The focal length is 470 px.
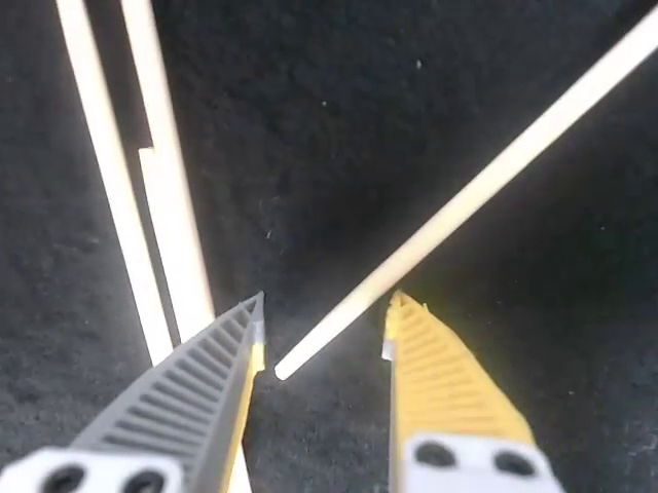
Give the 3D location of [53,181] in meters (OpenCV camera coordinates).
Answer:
(-0.073, -0.016, 0.130)

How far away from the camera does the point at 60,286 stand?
13.9 centimetres

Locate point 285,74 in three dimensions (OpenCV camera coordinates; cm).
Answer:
(-0.8, -4.1, 11.5)

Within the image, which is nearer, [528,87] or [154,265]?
[528,87]

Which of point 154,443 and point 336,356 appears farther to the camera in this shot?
point 336,356

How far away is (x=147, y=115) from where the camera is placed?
0.395ft

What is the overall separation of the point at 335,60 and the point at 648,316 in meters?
0.102

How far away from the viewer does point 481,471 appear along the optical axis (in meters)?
0.071

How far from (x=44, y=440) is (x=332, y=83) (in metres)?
0.147

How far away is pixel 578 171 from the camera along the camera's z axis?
0.367 feet

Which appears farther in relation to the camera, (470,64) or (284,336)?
(284,336)

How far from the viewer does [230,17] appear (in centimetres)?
11.3

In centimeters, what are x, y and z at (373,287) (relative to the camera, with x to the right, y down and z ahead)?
(1.5, 1.3, 12.6)

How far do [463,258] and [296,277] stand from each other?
45 millimetres

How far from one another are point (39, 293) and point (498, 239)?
0.432 ft

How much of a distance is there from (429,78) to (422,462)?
0.083 m

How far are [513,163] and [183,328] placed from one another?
100 millimetres

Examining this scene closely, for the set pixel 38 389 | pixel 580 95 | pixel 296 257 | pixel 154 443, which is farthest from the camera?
pixel 38 389

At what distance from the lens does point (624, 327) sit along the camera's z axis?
0.398 feet

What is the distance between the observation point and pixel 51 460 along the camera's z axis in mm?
70

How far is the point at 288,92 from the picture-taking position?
0.116 m

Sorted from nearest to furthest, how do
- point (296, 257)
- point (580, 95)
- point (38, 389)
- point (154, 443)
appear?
point (154, 443) < point (580, 95) < point (296, 257) < point (38, 389)

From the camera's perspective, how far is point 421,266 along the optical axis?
124 mm
